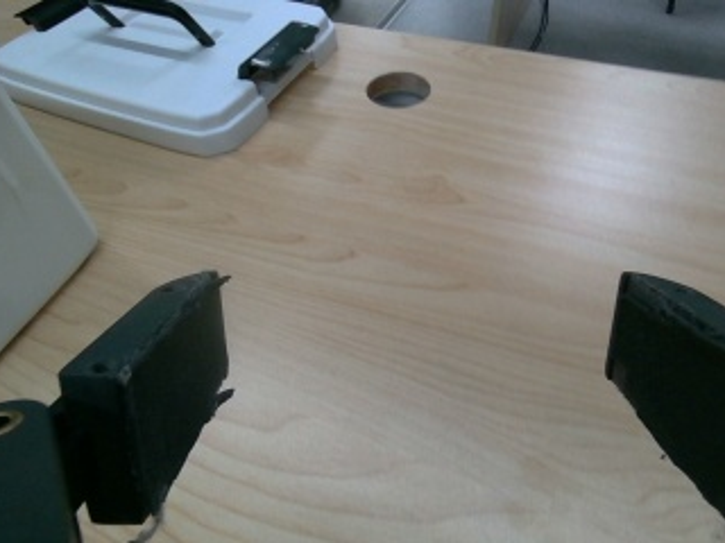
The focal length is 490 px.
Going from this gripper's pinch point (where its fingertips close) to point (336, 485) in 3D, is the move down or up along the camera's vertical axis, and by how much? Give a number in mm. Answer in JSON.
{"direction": "down", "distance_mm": 82}

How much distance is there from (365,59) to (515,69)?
12.1cm

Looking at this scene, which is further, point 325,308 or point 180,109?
point 180,109

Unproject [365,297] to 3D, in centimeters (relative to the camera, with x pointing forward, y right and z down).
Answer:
(26.1, 0.2, 1.4)

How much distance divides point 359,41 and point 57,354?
33.2 centimetres

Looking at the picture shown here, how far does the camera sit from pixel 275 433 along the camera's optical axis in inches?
8.65

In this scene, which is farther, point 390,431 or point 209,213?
point 209,213

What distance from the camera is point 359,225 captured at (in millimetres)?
292

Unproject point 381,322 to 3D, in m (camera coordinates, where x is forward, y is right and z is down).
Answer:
(0.251, 0.010, 0.026)

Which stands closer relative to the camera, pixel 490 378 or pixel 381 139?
pixel 490 378

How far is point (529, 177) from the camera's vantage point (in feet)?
1.009

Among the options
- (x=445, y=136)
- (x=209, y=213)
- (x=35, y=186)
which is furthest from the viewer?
(x=445, y=136)

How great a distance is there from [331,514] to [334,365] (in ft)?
0.218

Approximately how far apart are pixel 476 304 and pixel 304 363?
0.302 feet

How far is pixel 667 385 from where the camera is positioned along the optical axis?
78 millimetres

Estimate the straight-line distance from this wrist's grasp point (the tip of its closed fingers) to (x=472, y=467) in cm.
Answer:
12.4

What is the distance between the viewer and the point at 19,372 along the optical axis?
0.816 ft

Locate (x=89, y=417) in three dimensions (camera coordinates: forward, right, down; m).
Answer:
(0.064, -0.035, 0.019)

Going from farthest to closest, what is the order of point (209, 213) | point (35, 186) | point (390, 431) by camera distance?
point (209, 213)
point (35, 186)
point (390, 431)

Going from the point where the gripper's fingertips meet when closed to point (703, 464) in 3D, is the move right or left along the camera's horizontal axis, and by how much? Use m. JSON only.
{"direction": "right", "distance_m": 0.038}

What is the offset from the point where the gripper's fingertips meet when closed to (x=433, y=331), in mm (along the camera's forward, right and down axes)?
(133, 23, 23)

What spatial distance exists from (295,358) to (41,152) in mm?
158

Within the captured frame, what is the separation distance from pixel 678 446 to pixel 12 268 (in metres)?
0.279

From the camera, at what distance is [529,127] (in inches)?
13.30

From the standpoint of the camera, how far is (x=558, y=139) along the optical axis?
328 mm

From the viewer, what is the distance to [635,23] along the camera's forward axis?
158.9 cm

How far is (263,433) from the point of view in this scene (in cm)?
22.0
